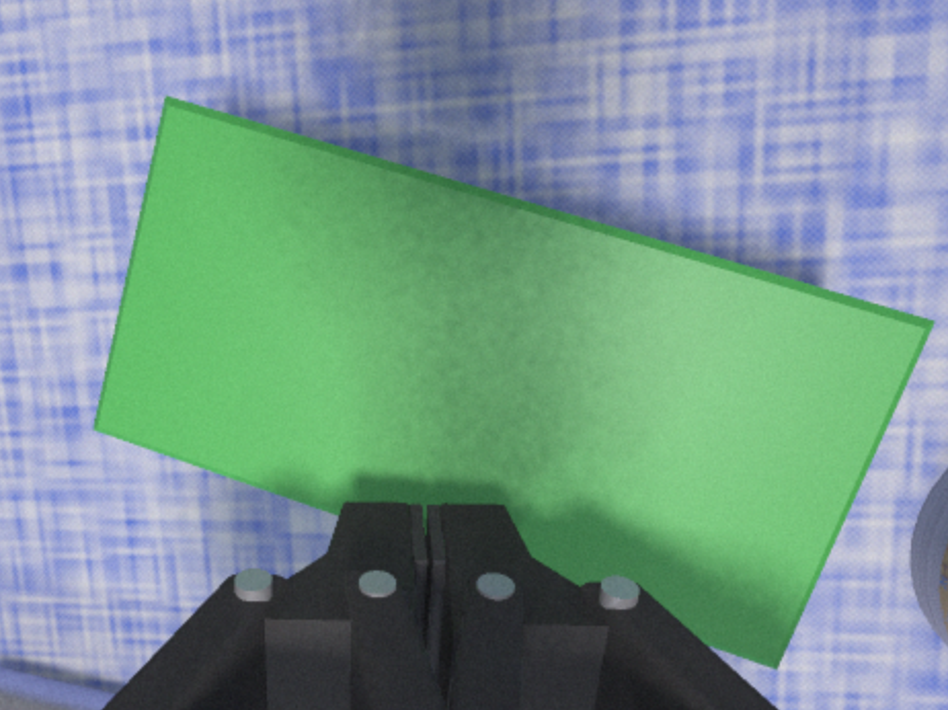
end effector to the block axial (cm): 1.4
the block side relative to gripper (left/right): right
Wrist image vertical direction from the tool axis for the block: up
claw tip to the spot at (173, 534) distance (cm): 9.7
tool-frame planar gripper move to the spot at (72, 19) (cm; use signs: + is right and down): (-7.2, -6.8)
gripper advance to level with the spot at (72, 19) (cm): 10.3
